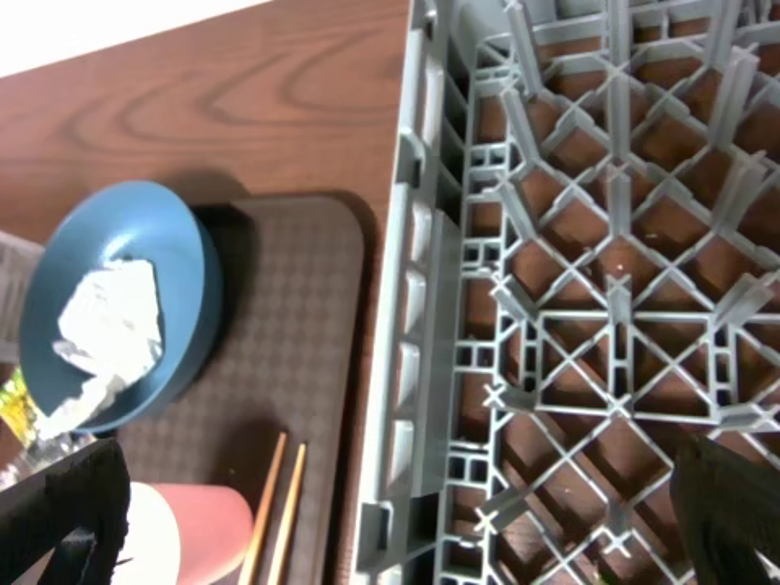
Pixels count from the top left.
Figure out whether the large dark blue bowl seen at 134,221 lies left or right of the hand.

left

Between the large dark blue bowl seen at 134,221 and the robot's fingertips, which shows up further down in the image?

The robot's fingertips.

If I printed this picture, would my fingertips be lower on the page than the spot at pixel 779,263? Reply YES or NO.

YES.

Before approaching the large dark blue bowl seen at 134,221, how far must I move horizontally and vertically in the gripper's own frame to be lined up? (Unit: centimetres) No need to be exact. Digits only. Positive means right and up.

[-24, -7]

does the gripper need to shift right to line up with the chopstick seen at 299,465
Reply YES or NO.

NO.

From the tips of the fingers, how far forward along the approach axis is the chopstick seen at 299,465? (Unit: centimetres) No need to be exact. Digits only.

21

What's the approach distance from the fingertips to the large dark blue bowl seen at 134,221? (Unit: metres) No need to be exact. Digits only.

0.37

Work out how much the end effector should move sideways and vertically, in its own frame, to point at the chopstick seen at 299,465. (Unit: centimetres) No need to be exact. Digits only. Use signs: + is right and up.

[-7, -19]

